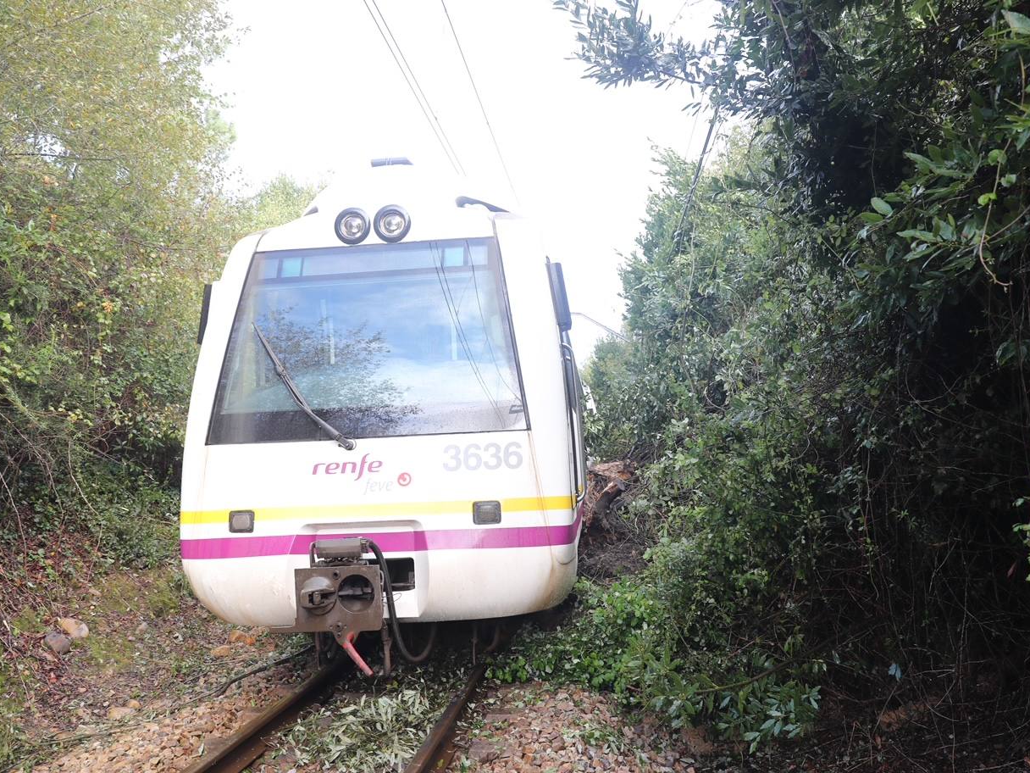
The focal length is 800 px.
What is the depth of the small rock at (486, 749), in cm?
416.6
